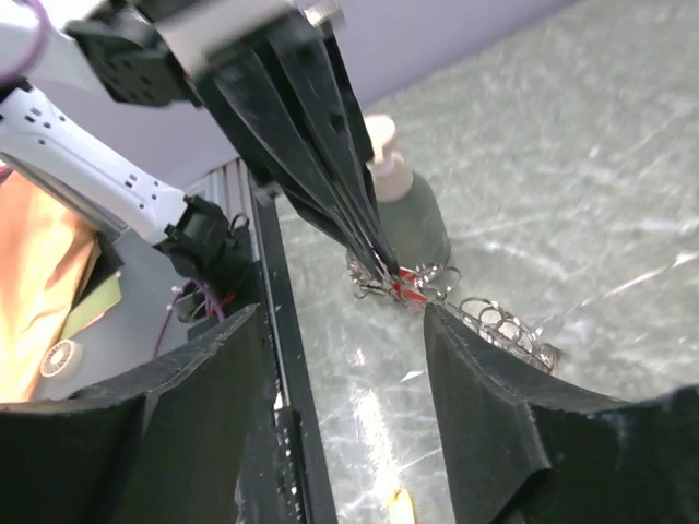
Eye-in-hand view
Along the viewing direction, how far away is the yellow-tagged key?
15.5 in
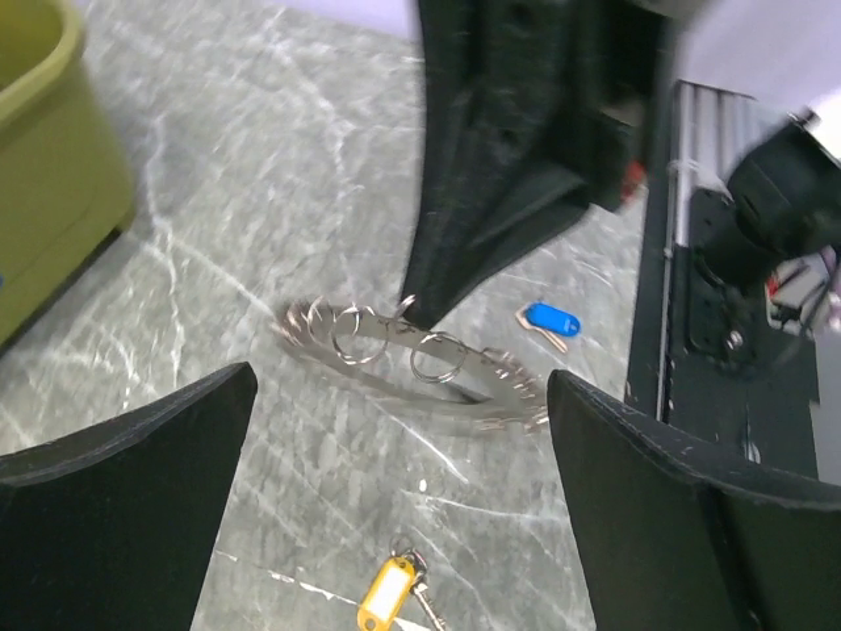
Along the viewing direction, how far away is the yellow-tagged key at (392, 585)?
12.9 in
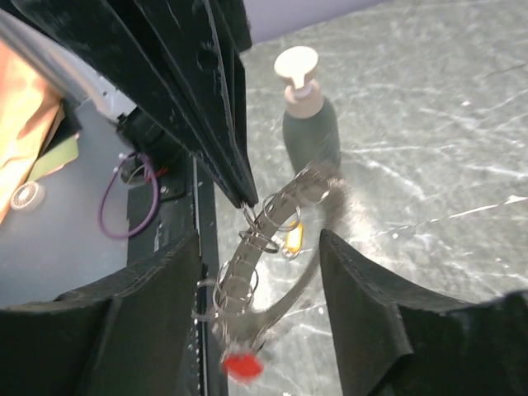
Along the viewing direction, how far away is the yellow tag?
18.7 in
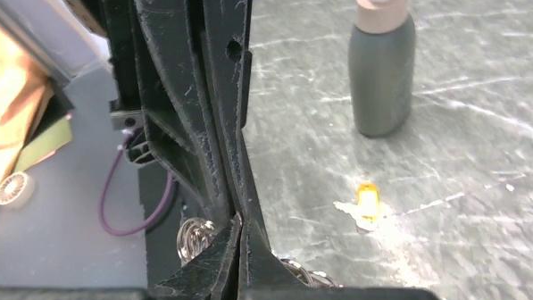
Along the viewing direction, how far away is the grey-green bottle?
12.6 in
